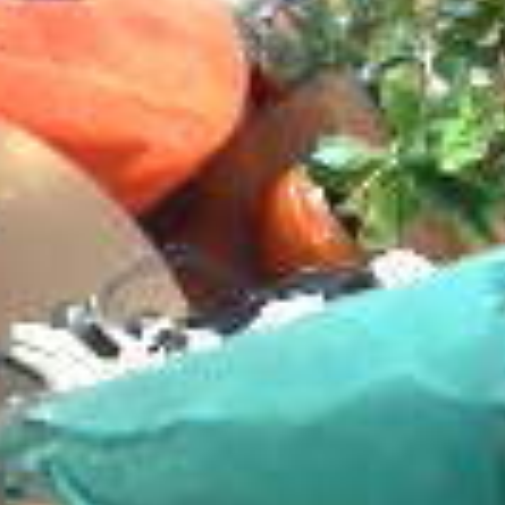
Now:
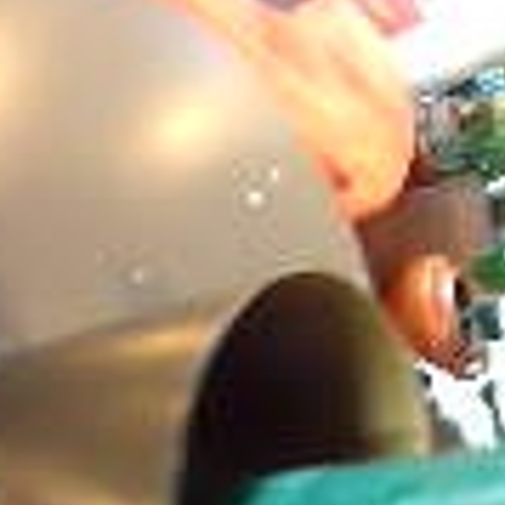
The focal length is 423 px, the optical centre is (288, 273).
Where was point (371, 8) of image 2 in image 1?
out of view
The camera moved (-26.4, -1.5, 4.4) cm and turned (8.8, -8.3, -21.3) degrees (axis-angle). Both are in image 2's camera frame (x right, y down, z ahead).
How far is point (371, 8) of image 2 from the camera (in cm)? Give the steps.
Match in image 1: out of view, so can't triangulate
Depth ≈ 275.2 cm
